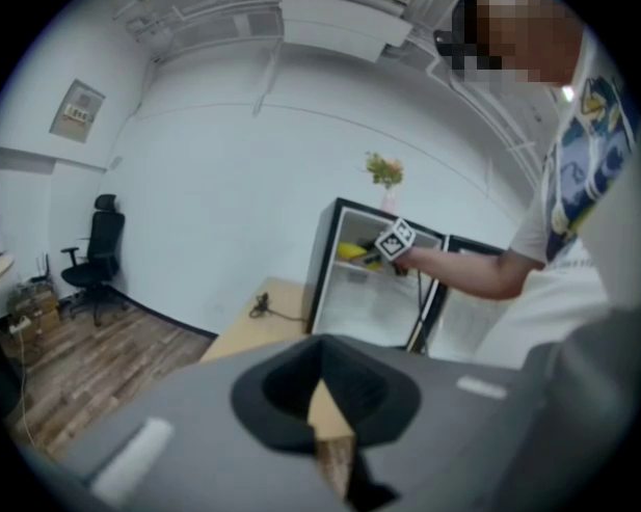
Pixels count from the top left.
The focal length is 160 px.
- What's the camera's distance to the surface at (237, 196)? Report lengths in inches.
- approx. 42.1 inches
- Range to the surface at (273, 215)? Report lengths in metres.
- approx. 1.115 metres
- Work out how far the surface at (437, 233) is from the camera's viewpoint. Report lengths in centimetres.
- approx. 47.0 centimetres
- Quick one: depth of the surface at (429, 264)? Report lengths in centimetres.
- approx. 35.3 centimetres
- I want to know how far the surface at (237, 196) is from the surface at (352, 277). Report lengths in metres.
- approx. 1.028 metres
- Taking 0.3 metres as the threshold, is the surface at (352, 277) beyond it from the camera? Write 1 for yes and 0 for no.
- 1
